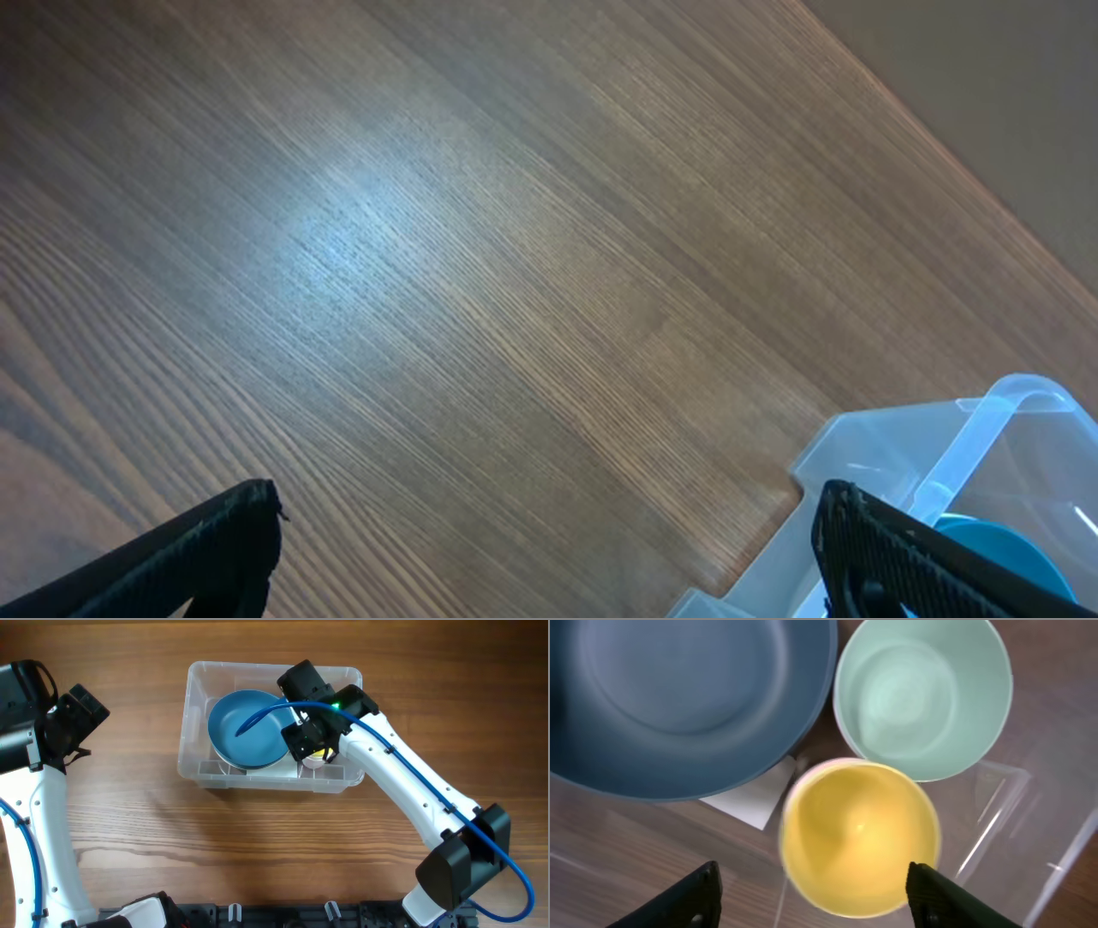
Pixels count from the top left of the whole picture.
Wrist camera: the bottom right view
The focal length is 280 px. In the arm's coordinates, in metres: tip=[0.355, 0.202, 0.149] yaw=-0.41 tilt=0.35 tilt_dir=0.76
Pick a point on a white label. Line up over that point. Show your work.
White label: pixel (751, 794)
Spot straight below the gripper: (797, 792)
Offset right in the image ≈ -0.040 m
Offset up in the image ≈ -0.001 m
Image right, in the arm's axes = (cos(yaw), sin(yaw)) = (cos(-0.41), sin(-0.41)) = (0.917, -0.399)
Image up, in the arm's axes = (-sin(yaw), cos(yaw)) = (0.399, 0.917)
Move = offset right × image right + offset up × image up = -0.040 × (0.917, -0.399) + (-0.001) × (0.399, 0.917) = (-0.037, 0.015) m
Target = tip + move = (0.355, 0.202) + (-0.037, 0.015) = (0.318, 0.217) m
Length of the move = √((-0.037)² + 0.015²) = 0.040 m
Lined up before the move (within 0.02 m)? 0.040 ≥ 0.02, so no
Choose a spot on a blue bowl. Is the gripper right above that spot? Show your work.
Blue bowl: pixel (679, 697)
Spot straight below the gripper: (797, 792)
Offset right in the image ≈ -0.090 m
Offset up in the image ≈ 0.079 m
Image right, in the arm's axes = (cos(yaw), sin(yaw)) = (cos(-0.41), sin(-0.41)) = (0.917, -0.399)
Image up, in the arm's axes = (-sin(yaw), cos(yaw)) = (0.399, 0.917)
Move = offset right × image right + offset up × image up = -0.090 × (0.917, -0.399) + 0.079 × (0.399, 0.917) = (-0.051, 0.108) m
Target = tip + move = (0.355, 0.202) + (-0.051, 0.108) = (0.304, 0.310) m
Length of the move = √((-0.051)² + 0.108²) = 0.119 m
Lined up (within 0.02 m)? 0.119 ≥ 0.02, so no
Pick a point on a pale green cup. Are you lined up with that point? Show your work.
Pale green cup: pixel (922, 697)
Spot straight below the gripper: (797, 792)
Offset right in the image ≈ 0.101 m
Offset up in the image ≈ 0.083 m
Image right, in the arm's axes = (cos(yaw), sin(yaw)) = (cos(-0.41), sin(-0.41)) = (0.917, -0.399)
Image up, in the arm's axes = (-sin(yaw), cos(yaw)) = (0.399, 0.917)
Move = offset right × image right + offset up × image up = 0.101 × (0.917, -0.399) + 0.083 × (0.399, 0.917) = (0.126, 0.036) m
Target = tip + move = (0.355, 0.202) + (0.126, 0.036) = (0.481, 0.238) m
Length of the move = √(0.126² + 0.036²) = 0.131 m
Lined up (within 0.02 m)? 0.131 ≥ 0.02, so no
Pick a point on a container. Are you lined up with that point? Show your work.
Container: pixel (1029, 817)
Spot straight below the gripper: (797, 792)
Offset right in the image ≈ 0.237 m
Offset up in the image ≈ -0.029 m
Image right, in the arm's axes = (cos(yaw), sin(yaw)) = (cos(-0.41), sin(-0.41)) = (0.917, -0.399)
Image up, in the arm's axes = (-sin(yaw), cos(yaw)) = (0.399, 0.917)
Move = offset right × image right + offset up × image up = 0.237 × (0.917, -0.399) + (-0.029) × (0.399, 0.917) = (0.206, -0.121) m
Target = tip + move = (0.355, 0.202) + (0.206, -0.121) = (0.561, 0.081) m
Length of the move = √(0.206² + (-0.121)²) = 0.239 m
Lined up (within 0.02 m)? 0.239 ≥ 0.02, so no
